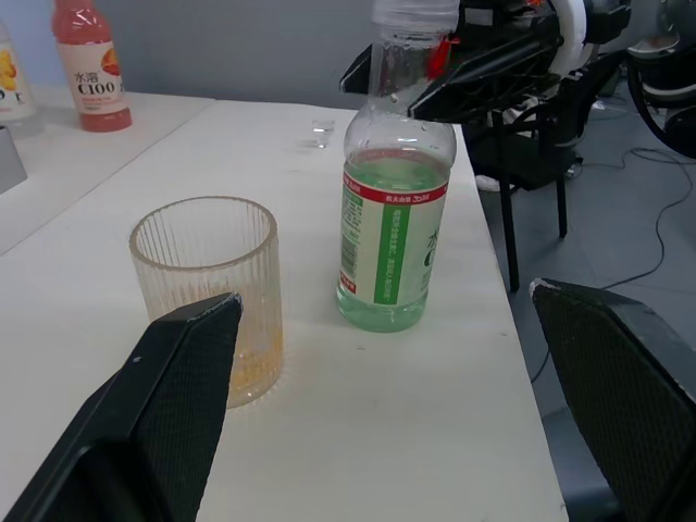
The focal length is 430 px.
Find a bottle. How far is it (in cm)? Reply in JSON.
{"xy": [81, 27], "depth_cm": 50.1}
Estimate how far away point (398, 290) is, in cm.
26.2
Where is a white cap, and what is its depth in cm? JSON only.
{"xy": [424, 22], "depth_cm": 18.3}
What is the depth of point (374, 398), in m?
0.240
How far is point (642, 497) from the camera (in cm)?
6.5
